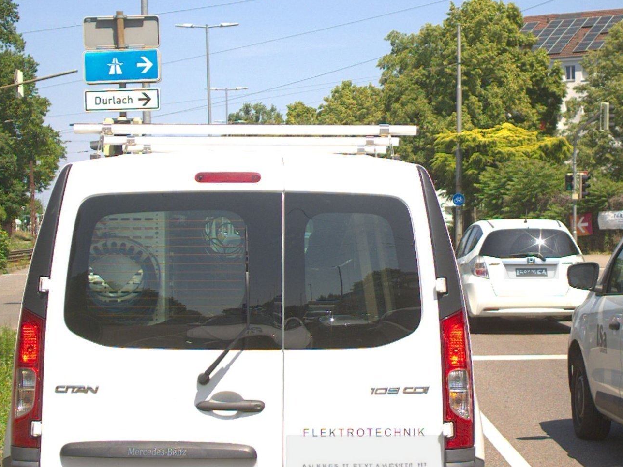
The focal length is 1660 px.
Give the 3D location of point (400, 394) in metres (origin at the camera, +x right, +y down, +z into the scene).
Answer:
(0.30, 0.54, 5.62)

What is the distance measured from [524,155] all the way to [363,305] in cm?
7382

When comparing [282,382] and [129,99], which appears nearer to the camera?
[282,382]

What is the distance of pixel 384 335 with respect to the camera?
6.15 m

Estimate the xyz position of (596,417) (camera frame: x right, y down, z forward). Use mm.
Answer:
(1935, 1240, 11252)

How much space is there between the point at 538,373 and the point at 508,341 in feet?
12.8

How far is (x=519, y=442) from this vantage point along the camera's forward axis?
11.4m

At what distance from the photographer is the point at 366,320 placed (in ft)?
18.3

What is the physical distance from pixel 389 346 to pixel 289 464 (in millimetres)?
524

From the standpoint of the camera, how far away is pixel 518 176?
234ft

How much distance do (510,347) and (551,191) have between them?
49414mm

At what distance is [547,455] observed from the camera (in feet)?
35.6

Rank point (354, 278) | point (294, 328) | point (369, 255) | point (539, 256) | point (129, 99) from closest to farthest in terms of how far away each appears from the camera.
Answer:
point (294, 328) → point (369, 255) → point (354, 278) → point (539, 256) → point (129, 99)

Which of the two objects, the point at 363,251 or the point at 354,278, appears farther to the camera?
the point at 354,278

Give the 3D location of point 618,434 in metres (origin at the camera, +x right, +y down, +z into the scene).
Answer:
(2.06, 1.34, 11.11)

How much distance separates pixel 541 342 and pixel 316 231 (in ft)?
48.5

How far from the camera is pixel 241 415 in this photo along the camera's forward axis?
5.58 m

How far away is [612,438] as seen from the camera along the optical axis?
11081mm

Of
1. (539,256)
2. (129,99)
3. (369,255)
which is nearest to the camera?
(369,255)

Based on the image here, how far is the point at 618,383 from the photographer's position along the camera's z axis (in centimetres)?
1049

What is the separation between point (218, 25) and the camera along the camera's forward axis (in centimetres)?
6034

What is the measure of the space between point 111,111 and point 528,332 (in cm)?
806

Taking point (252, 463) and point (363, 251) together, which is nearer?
point (252, 463)
